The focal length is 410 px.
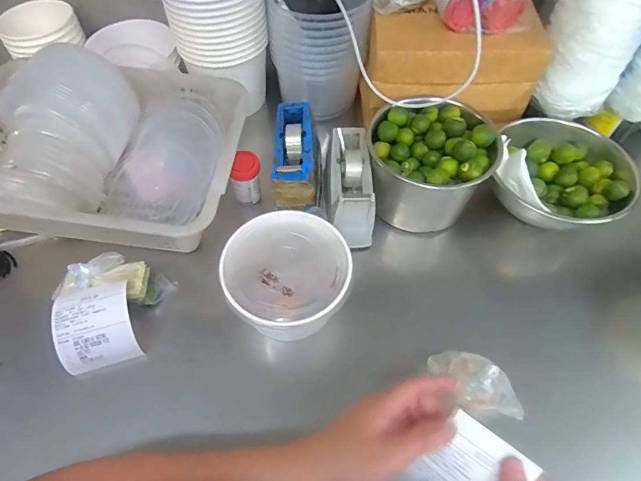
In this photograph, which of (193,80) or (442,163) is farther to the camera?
(193,80)

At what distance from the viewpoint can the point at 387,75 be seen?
20.55 inches

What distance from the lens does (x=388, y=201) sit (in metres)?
0.536

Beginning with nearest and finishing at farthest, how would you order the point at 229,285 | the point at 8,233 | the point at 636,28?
the point at 229,285, the point at 636,28, the point at 8,233

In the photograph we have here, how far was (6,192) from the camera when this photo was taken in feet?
1.369

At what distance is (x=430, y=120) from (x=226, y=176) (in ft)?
0.875

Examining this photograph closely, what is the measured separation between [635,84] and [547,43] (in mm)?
125

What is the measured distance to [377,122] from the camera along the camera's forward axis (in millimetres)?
522

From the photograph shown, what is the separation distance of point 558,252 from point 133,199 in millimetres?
595

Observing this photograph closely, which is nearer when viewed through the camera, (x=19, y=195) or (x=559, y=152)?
(x=19, y=195)

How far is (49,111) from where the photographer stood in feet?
1.570

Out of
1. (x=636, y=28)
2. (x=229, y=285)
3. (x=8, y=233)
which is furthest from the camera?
(x=8, y=233)

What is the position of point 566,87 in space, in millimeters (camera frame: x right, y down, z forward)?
(302, -189, 523)

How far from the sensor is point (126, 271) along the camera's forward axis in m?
0.458

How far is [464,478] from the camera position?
32.8 centimetres

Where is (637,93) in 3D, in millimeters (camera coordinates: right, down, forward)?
(395, -183, 535)

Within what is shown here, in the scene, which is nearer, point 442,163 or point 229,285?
point 229,285

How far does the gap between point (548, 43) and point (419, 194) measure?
0.766 ft

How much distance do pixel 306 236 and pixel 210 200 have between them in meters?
0.115

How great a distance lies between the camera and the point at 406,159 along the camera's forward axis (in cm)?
51.4

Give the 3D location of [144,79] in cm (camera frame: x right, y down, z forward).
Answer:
(-25.2, -22.9, 56.4)

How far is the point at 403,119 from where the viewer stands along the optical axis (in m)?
0.526

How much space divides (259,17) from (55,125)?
1.019 ft
